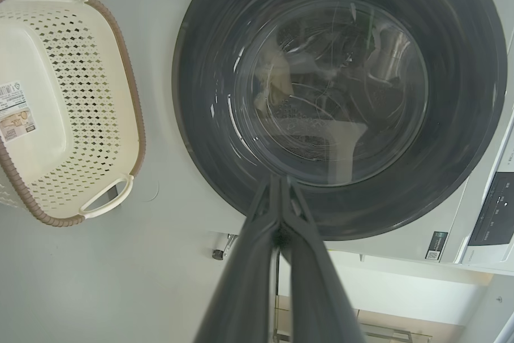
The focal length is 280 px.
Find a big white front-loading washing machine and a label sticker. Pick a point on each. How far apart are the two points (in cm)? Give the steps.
Big white front-loading washing machine: pixel (366, 68), depth ≈ 42.2 cm
Label sticker: pixel (9, 110), depth ≈ 39.6 cm
Gap across the image ≈ 54.0 cm
Depth gap = 42.2 - 39.6 = 2.6 cm
Straight-line distance = √(gap across the image² + depth gap²) = √(54.0² + 2.6²) = 54.1 cm
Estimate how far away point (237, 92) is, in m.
0.471
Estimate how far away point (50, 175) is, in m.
0.448
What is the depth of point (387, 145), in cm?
44.5
